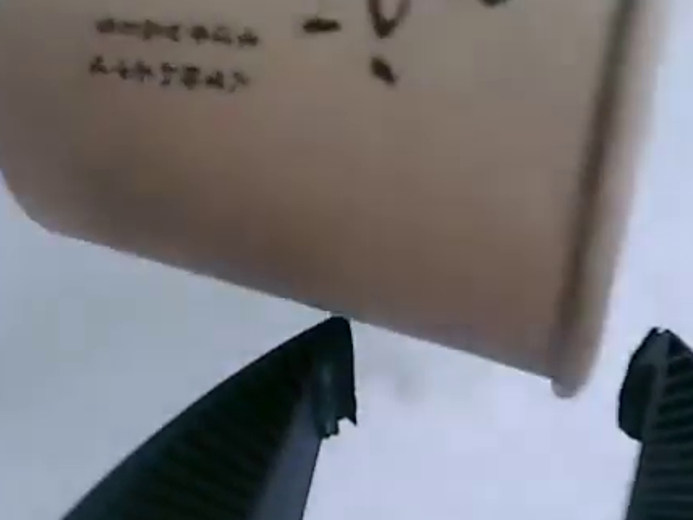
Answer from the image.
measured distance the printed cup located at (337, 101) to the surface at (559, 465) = 5.4 in
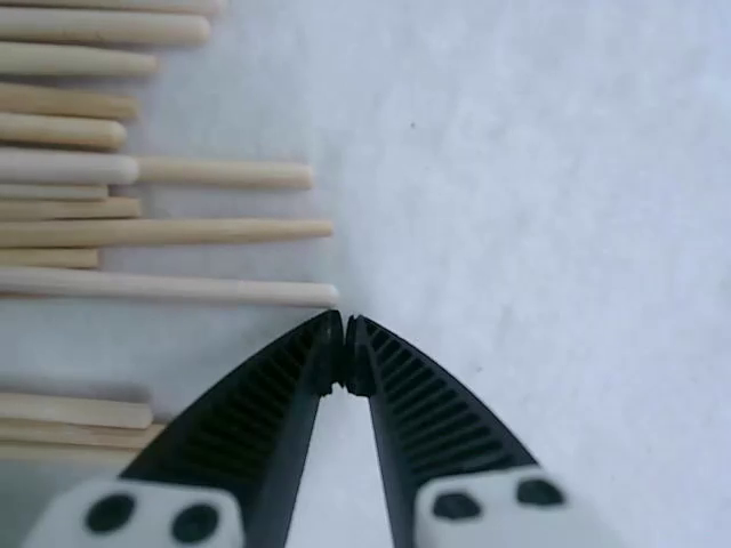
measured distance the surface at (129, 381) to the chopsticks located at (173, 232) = 1.6 in
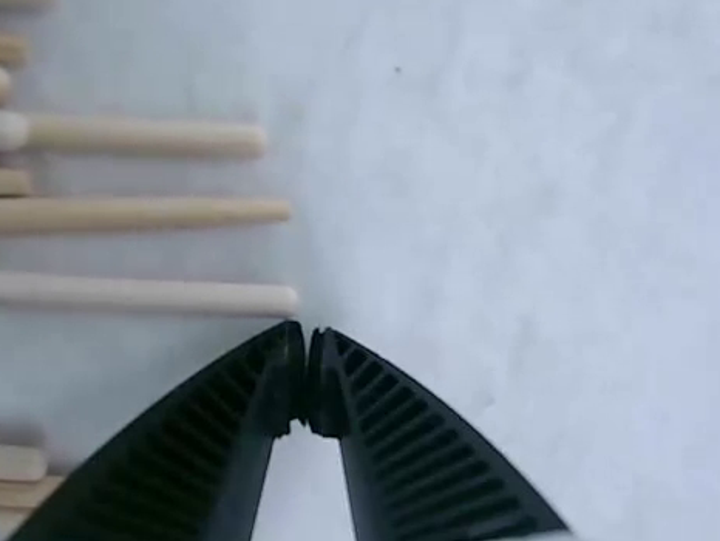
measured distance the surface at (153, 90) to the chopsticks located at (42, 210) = 1.1 in
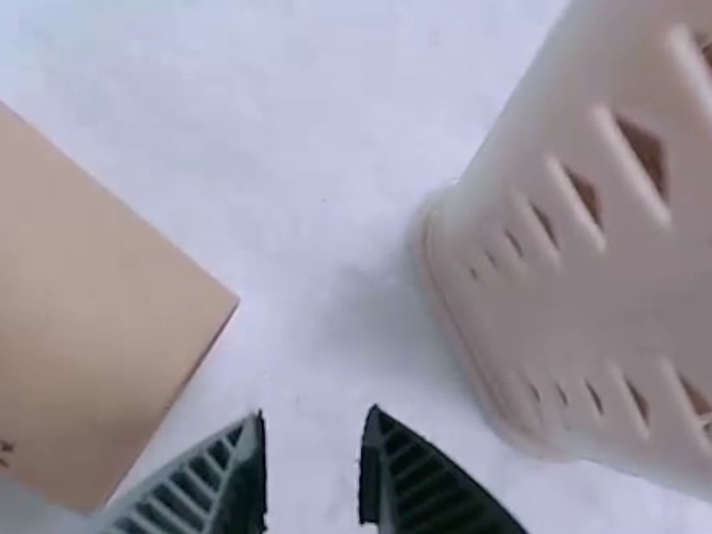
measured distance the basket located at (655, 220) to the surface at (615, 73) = 0.7 in
